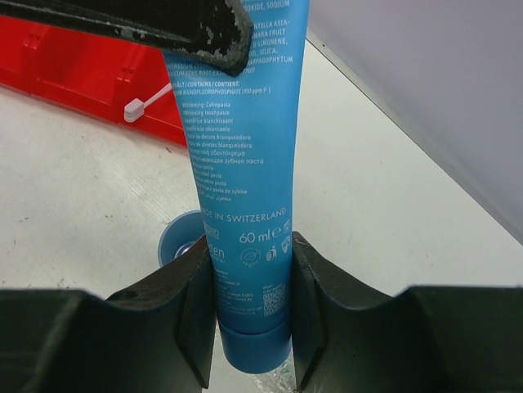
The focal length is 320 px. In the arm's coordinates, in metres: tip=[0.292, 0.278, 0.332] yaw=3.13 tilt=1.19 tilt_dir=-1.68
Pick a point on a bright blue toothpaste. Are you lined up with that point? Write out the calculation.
Bright blue toothpaste: at (239, 119)
Spot straight below the gripper: (253, 235)
Offset right in the picture: about -0.019 m
Offset up in the picture: about 0.020 m
Picture right, in the arm's axes = (cos(yaw), sin(yaw)) = (cos(3.13), sin(3.13)) = (-1.000, 0.012)
Picture up, in the arm's axes = (-sin(yaw), cos(yaw)) = (-0.012, -1.000)
Move = offset right * picture right + offset up * picture up = -0.019 * (-1.000, 0.012) + 0.020 * (-0.012, -1.000) = (0.019, -0.020) m
Goal = tip + move = (0.292, 0.278) + (0.019, -0.020) = (0.311, 0.258) m
Length of the move = sqrt(0.019^2 + (-0.020)^2) = 0.028 m
Lined up (within 0.02 m)? 0.028 >= 0.02, so no
